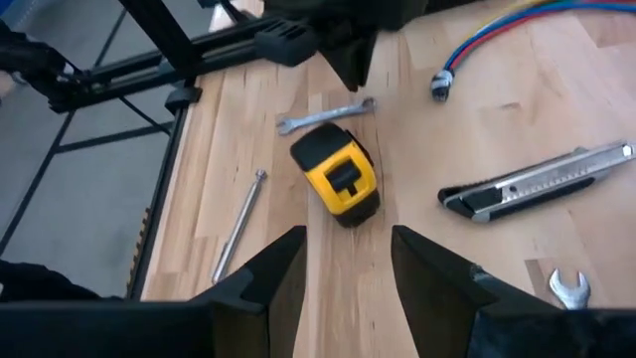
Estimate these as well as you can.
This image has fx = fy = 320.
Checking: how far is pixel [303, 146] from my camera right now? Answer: about 10.5 in
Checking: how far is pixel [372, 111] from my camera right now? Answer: about 14.3 in
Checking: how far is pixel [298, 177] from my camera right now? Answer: about 13.7 in
